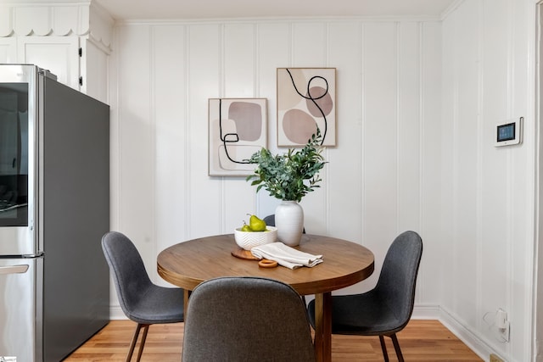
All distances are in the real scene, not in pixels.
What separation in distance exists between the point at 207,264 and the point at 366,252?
83cm

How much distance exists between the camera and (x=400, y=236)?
1.72 metres

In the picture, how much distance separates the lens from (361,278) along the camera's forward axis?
4.25ft

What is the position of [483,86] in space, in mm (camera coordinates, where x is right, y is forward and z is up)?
(1408, 2037, 627)

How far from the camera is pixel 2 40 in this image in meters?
2.31

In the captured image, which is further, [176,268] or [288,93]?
[288,93]

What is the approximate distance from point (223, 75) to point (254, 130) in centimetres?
55

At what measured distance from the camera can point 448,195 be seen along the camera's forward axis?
8.11ft

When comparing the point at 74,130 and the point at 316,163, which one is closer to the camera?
the point at 316,163

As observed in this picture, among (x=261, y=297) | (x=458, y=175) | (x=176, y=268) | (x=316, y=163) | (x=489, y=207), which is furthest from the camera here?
(x=458, y=175)

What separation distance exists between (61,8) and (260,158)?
2.03m

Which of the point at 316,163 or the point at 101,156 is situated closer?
the point at 316,163

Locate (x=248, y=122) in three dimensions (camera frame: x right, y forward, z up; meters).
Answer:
(-0.20, 2.57, 0.49)

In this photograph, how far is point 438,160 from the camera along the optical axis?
2.57 m

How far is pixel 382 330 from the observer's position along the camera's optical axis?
1419mm

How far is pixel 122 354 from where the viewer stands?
204 centimetres

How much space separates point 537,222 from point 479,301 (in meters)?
0.74

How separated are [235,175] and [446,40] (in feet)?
6.75

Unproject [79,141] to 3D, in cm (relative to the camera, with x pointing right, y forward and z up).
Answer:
(-136, 216, 28)

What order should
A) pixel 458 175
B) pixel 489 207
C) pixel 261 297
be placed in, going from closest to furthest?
pixel 261 297 < pixel 489 207 < pixel 458 175

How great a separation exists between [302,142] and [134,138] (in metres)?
1.43

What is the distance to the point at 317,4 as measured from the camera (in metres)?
2.39

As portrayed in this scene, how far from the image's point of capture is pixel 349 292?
258 centimetres
